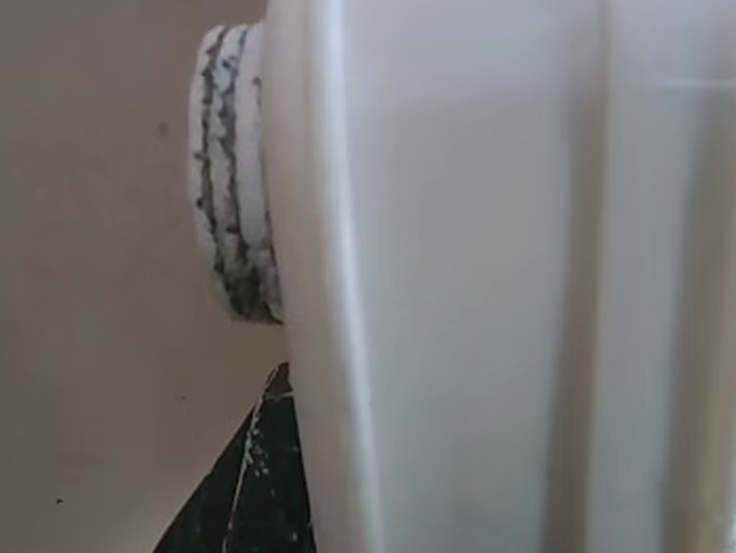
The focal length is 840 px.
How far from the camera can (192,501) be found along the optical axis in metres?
0.071

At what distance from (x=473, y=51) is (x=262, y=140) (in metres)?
0.017

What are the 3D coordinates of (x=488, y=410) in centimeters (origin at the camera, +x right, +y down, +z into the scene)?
(0.8, 0.9, 5.7)

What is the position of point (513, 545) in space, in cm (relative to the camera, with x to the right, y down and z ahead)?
(1.0, 1.9, 5.7)

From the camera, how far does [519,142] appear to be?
0.057m

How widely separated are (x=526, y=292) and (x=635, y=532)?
0.72 inches

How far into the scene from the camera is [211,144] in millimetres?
66

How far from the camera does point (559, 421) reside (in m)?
0.057

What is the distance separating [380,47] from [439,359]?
0.022 meters

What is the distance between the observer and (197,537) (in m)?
0.065

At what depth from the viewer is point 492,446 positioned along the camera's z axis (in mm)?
57

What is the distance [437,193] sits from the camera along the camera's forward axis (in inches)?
2.26

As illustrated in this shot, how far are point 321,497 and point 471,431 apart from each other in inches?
0.46

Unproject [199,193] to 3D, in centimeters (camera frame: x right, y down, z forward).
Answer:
(-1.3, -0.7, 6.6)

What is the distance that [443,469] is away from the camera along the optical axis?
5.7cm

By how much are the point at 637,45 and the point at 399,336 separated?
1.00 inches

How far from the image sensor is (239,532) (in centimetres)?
6.5
